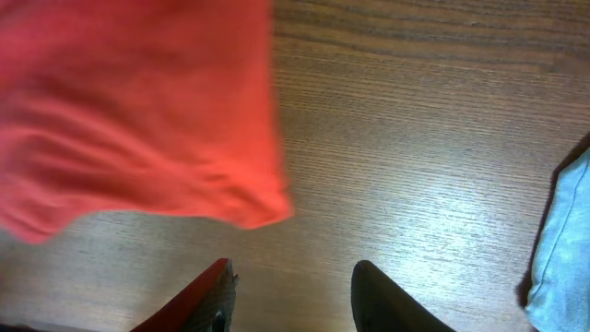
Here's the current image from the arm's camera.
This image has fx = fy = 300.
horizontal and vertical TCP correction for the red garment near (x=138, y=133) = 11.5 cm to the left, 0.1 cm up
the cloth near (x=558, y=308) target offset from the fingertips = 19.7 cm to the right, 11.8 cm down, 8.7 cm forward
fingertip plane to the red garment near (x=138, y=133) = 13.8 cm
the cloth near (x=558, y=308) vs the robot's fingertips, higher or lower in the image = lower
